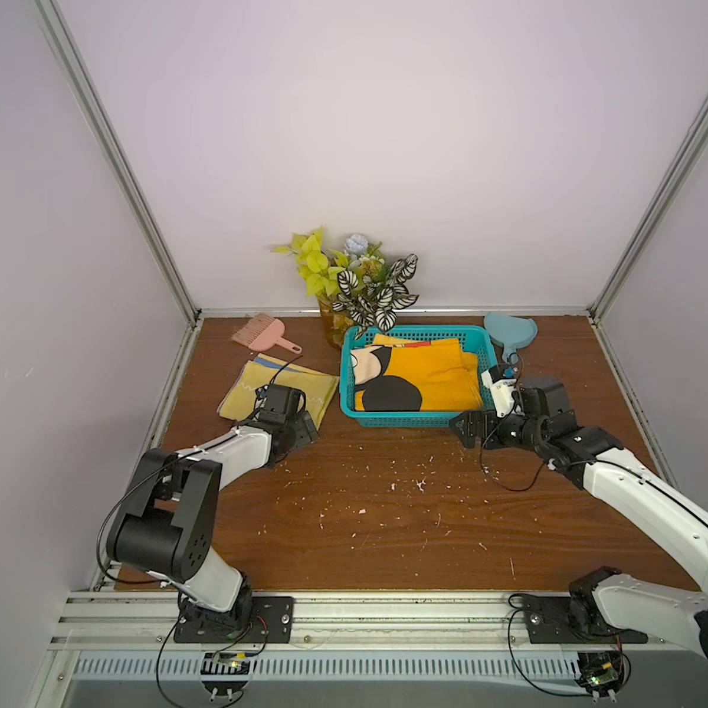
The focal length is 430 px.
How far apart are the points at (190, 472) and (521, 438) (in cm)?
49.5
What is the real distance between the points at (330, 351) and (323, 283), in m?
0.273
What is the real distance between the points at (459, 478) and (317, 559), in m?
0.335
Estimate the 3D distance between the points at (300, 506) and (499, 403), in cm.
45.5
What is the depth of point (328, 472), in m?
0.933
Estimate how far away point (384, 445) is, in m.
0.972
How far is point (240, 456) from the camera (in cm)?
59.7
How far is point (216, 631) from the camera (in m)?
0.691
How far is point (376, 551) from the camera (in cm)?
82.5
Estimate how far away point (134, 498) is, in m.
0.474
